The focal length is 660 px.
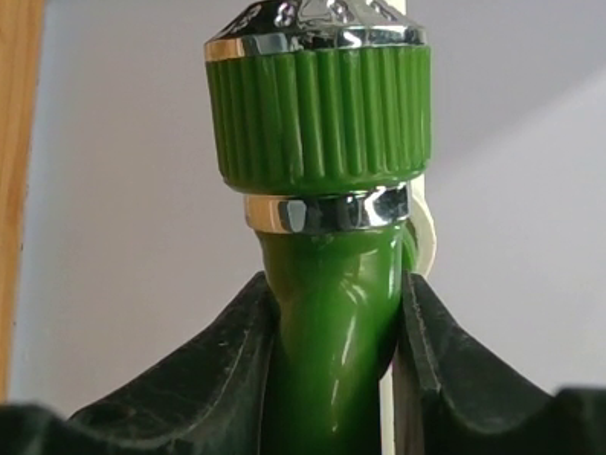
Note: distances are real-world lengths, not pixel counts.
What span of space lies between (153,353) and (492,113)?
1.522ft

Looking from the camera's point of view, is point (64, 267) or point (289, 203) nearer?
point (289, 203)

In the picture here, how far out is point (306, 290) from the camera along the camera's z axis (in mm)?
109

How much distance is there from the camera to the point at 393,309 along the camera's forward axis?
0.120 meters

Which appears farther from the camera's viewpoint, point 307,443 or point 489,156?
point 489,156

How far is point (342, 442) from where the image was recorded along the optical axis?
109 millimetres

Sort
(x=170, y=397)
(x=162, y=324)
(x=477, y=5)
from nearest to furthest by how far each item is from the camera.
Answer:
1. (x=170, y=397)
2. (x=162, y=324)
3. (x=477, y=5)

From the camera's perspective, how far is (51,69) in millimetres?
796

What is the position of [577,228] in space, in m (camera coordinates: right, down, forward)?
(0.304, 0.001, 0.709)

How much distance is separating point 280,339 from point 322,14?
0.054 metres

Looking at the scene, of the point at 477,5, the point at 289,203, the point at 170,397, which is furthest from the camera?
the point at 477,5

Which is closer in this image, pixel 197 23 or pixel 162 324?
pixel 162 324

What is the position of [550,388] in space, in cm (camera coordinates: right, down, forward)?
(25.9, 16.8, 67.5)

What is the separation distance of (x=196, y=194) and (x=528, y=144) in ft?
1.258

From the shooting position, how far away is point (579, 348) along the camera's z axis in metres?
0.681

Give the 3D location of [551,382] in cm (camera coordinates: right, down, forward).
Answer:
(26.2, 16.2, 67.6)

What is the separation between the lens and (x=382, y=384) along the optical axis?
0.118m

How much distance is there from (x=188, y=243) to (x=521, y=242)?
1.209 feet

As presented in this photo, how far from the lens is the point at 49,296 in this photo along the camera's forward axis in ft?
2.418

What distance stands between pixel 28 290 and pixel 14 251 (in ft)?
0.158

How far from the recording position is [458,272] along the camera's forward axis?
0.709m

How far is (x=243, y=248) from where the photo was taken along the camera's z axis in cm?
73.2

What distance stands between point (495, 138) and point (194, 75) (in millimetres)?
361
